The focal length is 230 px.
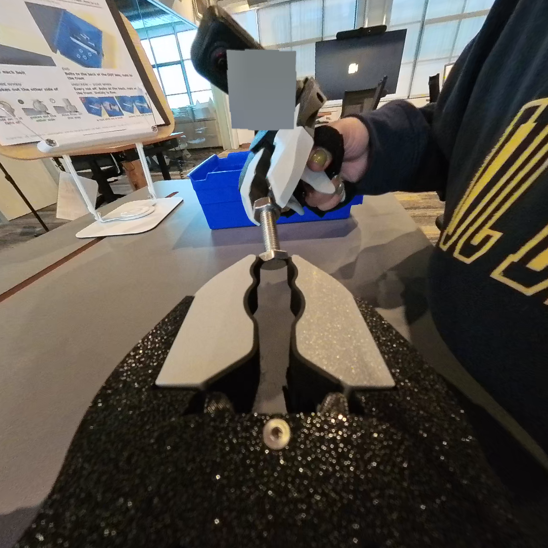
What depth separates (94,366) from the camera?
0.707 ft

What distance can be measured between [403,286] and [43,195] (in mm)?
4819

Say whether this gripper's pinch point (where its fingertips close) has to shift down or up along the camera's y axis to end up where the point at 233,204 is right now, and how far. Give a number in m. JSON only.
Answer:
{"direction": "up", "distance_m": 0.115}

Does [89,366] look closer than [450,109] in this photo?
Yes

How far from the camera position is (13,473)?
15.2 centimetres

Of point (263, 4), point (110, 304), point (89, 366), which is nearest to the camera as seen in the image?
point (89, 366)

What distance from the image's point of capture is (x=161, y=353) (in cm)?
7.1

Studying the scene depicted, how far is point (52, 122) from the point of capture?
39.4 cm

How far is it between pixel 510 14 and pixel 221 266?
340mm

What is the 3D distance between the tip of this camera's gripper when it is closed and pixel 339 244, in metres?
0.242

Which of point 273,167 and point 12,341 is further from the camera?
point 12,341

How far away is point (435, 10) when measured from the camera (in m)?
4.338

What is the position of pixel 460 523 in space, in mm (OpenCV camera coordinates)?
(32, 42, 39)

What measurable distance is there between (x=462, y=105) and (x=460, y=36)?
22.956 ft

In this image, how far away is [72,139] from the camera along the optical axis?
0.406 metres

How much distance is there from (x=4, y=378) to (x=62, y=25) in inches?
22.64

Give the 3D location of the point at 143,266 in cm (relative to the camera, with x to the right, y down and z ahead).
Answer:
(-20.2, -1.2, 35.8)

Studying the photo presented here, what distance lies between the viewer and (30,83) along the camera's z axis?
0.375 meters

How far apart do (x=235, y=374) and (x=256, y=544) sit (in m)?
0.035

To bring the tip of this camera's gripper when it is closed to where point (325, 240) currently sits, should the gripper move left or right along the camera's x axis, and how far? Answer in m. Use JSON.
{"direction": "right", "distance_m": 0.085}

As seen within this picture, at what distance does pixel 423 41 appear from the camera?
458.5 cm

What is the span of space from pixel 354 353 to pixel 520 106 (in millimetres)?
174

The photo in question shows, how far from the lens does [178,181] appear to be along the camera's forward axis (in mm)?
820

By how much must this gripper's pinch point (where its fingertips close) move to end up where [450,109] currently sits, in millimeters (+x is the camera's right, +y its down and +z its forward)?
(184, -162, 96)

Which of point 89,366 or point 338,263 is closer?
point 89,366

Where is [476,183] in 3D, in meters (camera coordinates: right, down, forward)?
(0.138, -0.062, 0.157)

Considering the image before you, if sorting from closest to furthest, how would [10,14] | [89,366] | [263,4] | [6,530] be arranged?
[6,530], [89,366], [10,14], [263,4]
